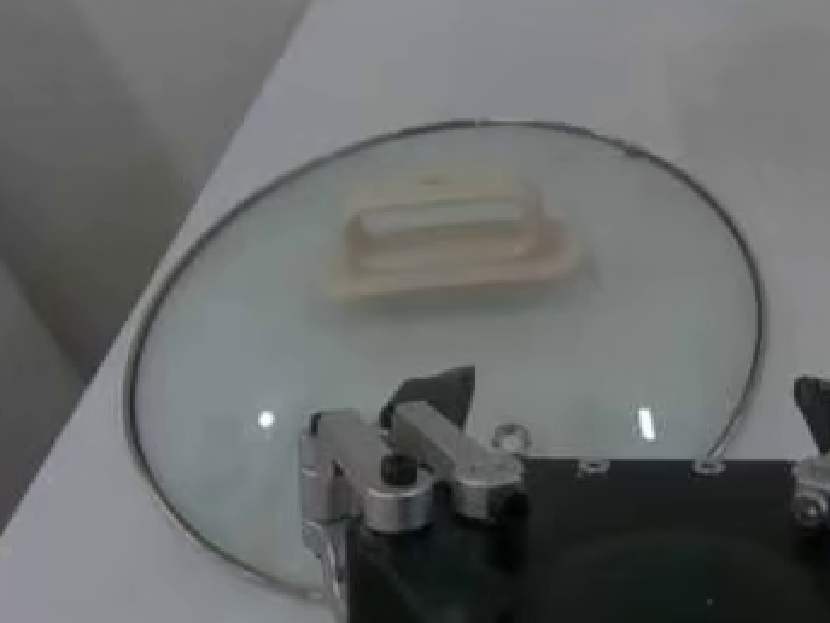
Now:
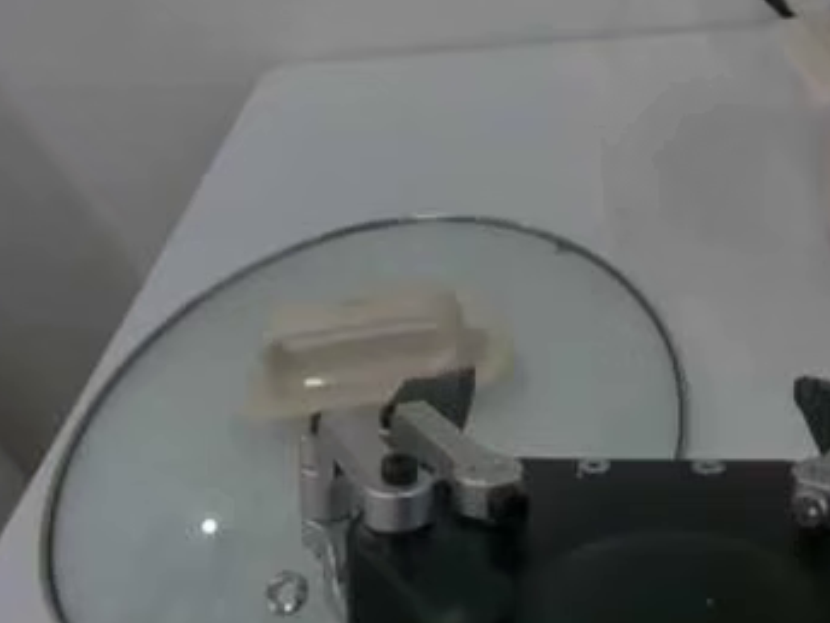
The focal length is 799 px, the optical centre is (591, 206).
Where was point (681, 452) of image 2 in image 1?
[759, 350]
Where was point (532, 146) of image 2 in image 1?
[600, 59]
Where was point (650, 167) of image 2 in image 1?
[721, 83]
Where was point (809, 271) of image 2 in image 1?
out of view
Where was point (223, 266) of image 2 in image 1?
[293, 162]
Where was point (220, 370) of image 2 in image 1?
[295, 255]
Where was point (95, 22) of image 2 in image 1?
out of view
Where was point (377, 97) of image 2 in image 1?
[442, 10]
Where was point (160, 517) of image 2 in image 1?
[241, 385]
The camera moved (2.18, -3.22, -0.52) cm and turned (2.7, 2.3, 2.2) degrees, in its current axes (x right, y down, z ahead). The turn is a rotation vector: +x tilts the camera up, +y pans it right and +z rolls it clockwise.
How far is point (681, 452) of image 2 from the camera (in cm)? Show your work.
Same point in image 1: (759, 350)
Lens distortion: small
Corrected for the turn = (759, 350) rotated by (-2.7, -2.3, -2.2) degrees = (733, 382)
Shift in y = 382 - 452 = -70 px
Pixels from centre = 382 - 206 = 176 px
Depth = (focal length * move down - pixels from centre * move ahead) / shift = (799 * (-3.22) - 176 * (-0.52)) / (-70) = (-2572.78 - (-91.52)) / (-70) = -2481.26 / (-70) = 35.4 cm
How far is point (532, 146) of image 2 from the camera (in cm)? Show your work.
Same point in image 1: (600, 59)
Lens distortion: small
Corrected for the turn = (600, 59) rotated by (-2.7, -2.3, -2.2) degrees = (563, 98)
Shift in y = 98 - 146 = -48 px
Pixels from centre = 98 - 206 = -108 px
Depth = (focal length * move down - pixels from centre * move ahead) / shift = (799 * (-3.22) - (-108) * (-0.52)) / (-48) = (-2572.78 - 56.16) / (-48) = -2628.94 / (-48) = 54.8 cm
